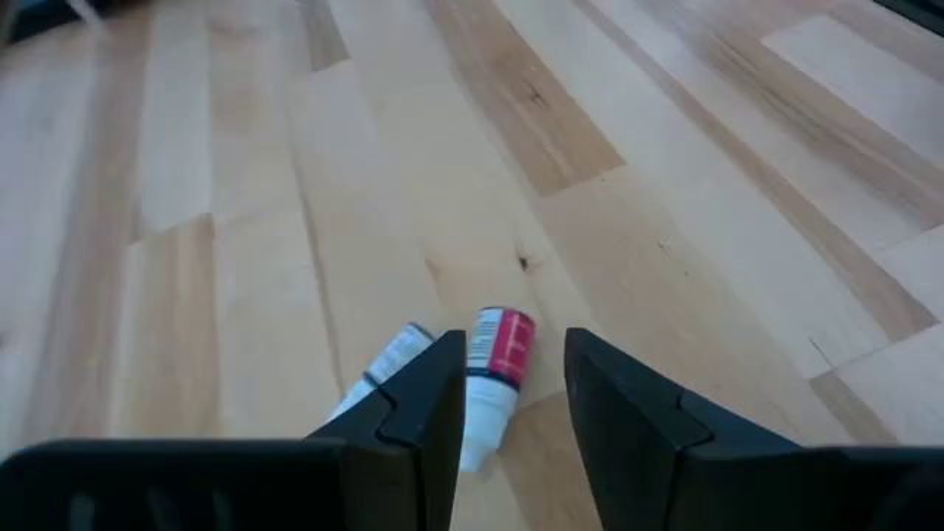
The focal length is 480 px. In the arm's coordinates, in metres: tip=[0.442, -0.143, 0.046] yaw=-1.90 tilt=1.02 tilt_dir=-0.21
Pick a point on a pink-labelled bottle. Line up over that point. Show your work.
Pink-labelled bottle: pixel (503, 338)
Where the gripper would land: (539, 422)
Error right in the picture ≈ -0.008 m
Error up in the picture ≈ 0.020 m
Picture right, in the arm's axes = (cos(yaw), sin(yaw)) = (cos(-1.90), sin(-1.90)) = (-0.323, -0.946)
Picture up, in the arm's axes = (-sin(yaw), cos(yaw)) = (0.946, -0.323)
Move = error right * picture right + error up * picture up = -0.008 * (-0.323, -0.946) + 0.020 * (0.946, -0.323) = (0.022, 0.001) m
New position = tip + move = (0.442, -0.143) + (0.022, 0.001) = (0.464, -0.142) m
Distance to move = sqrt(0.022^2 + 0.001^2) = 0.022 m
Lined up before the move (within 0.02 m)? 0.022 >= 0.02, so no
